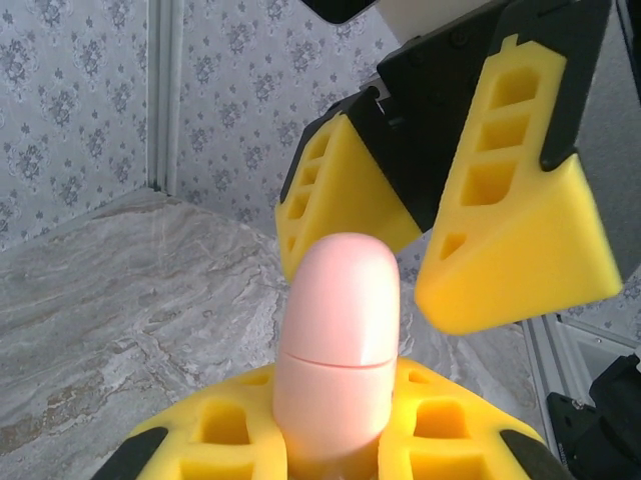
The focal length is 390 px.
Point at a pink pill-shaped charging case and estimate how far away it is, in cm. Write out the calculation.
Position in the image: (339, 334)
Edge pixels: (278, 351), (394, 364)
Span in the image = sqrt((394 - 278)^2 + (364 - 351)^2) = 117 px
True span: about 1.9 cm
Depth = focal length * true span / span in the image = 390 * 1.9 / 117 = 6.3 cm
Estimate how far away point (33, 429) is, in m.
0.338
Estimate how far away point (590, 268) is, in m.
0.069
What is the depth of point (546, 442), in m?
0.450
